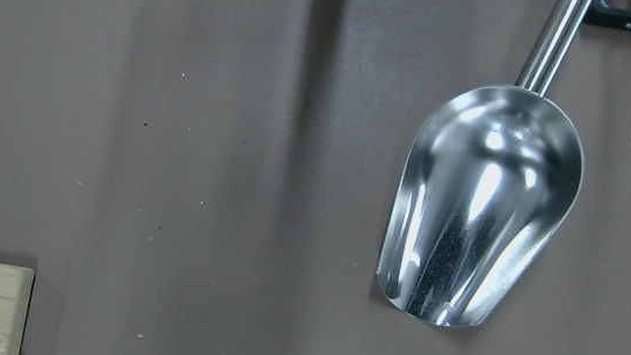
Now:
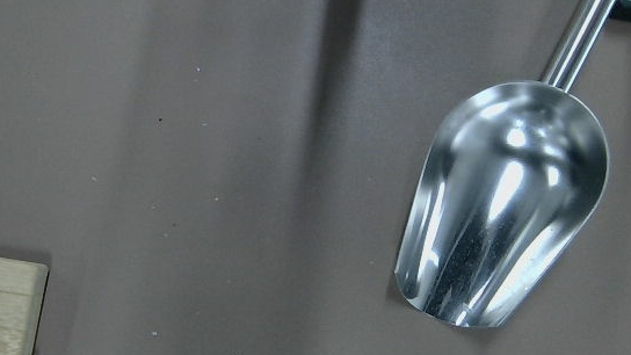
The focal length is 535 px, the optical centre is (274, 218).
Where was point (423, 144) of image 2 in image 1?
[405, 147]
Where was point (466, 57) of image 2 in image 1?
[446, 62]
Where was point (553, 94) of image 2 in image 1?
[529, 98]
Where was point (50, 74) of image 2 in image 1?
[36, 80]
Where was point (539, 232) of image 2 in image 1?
[517, 232]
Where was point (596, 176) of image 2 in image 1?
[572, 178]
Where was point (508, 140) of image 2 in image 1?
[487, 143]
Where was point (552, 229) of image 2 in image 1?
[530, 229]
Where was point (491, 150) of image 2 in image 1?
[470, 152]
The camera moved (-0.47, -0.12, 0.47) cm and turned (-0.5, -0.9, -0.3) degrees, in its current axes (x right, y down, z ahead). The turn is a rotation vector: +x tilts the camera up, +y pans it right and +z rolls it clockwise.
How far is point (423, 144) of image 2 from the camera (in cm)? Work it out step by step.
In image 1: (405, 147)
Lens distortion: small
Corrected for the turn = (405, 147) rotated by (0.5, 0.9, 0.3) degrees = (414, 143)
Disparity in x = 414 − 423 = -9 px, too small to triangulate
Depth ≈ 35.1 cm
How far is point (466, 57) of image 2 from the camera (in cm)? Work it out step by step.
In image 1: (446, 62)
Lens distortion: small
Corrected for the turn = (446, 62) rotated by (0.5, 0.9, 0.3) degrees = (457, 57)
Disparity in x = 457 − 466 = -9 px, too small to triangulate
Depth ≈ 35.5 cm
